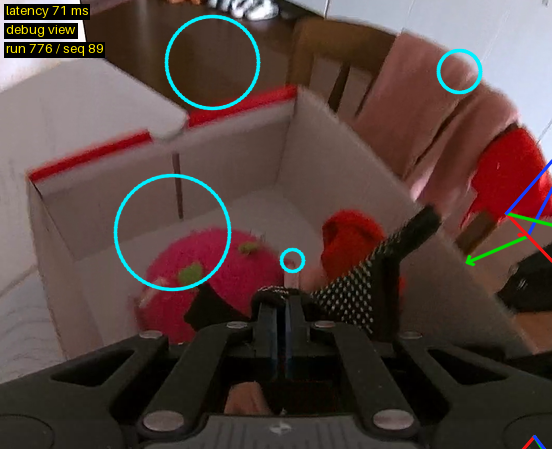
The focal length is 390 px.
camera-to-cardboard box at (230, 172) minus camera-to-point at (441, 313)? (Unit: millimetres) 78 millimetres.
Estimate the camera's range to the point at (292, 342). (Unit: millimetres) 102 millimetres.
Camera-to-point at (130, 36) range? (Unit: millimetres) 1849 millimetres.
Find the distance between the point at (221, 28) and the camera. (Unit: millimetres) 1977 millimetres.
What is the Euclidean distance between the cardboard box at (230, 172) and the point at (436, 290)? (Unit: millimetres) 184 millimetres.
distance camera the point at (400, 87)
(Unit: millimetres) 536 millimetres.
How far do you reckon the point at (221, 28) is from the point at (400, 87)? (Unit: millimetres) 1761 millimetres.
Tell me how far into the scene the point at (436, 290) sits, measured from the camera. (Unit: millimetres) 239 millimetres.
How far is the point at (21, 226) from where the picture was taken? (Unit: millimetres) 303 millimetres.
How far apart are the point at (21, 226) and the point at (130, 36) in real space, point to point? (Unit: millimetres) 1937 millimetres.
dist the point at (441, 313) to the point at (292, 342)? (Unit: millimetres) 175 millimetres.
